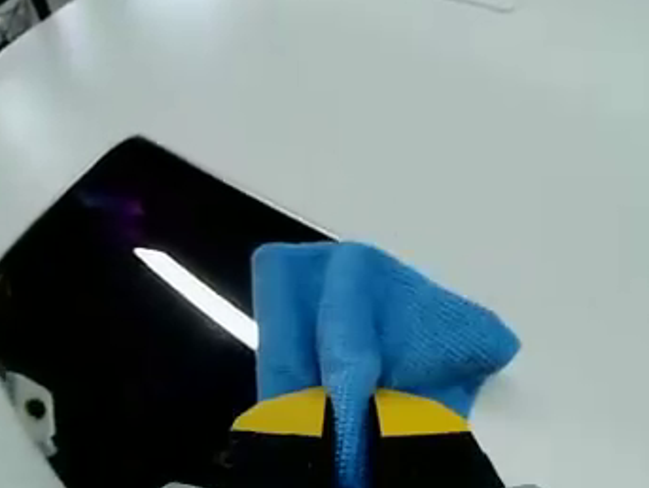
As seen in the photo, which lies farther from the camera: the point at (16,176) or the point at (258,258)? point at (16,176)
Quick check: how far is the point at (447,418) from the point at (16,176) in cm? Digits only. 32.5
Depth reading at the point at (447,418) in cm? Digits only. 8.9
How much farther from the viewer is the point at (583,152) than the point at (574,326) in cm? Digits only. 5.1
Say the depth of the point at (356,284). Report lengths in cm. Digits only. 13.0
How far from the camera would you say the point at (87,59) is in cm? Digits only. 34.3
